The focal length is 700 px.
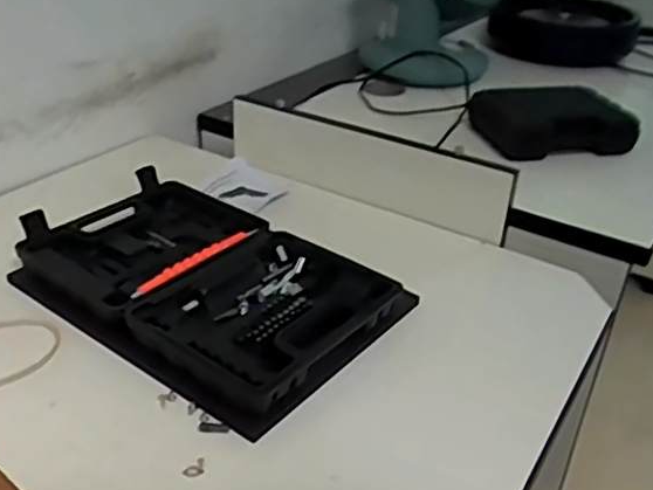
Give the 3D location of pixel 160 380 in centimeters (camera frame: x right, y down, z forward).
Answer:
(-14.0, 11.5, 59.5)

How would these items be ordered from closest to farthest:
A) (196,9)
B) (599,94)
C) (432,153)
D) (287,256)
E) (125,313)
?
(125,313), (287,256), (432,153), (196,9), (599,94)

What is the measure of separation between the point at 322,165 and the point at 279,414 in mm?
421

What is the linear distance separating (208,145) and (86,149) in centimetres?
21.6

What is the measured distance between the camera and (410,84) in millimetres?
1313

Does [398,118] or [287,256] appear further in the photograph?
[398,118]

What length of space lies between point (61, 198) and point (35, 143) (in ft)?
0.32

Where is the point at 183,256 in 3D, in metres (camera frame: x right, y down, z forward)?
(-0.148, 0.012, 0.728)

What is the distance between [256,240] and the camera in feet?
2.42

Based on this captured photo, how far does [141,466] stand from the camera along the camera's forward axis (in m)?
0.52

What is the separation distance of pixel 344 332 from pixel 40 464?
0.26 m

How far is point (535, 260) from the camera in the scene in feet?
2.72

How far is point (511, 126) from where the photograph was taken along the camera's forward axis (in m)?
1.02

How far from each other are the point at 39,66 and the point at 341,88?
494 millimetres

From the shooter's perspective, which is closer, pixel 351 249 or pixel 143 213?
pixel 143 213

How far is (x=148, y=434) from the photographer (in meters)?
0.55

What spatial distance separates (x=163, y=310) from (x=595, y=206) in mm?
886

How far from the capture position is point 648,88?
52.62 inches

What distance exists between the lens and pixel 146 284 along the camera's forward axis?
668 millimetres

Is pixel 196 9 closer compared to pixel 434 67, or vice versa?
pixel 196 9

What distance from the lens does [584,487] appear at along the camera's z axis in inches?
81.77

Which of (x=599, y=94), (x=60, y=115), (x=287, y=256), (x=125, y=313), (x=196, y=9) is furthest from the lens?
(x=599, y=94)

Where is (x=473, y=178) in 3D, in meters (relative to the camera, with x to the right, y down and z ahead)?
(0.170, -0.077, 0.817)
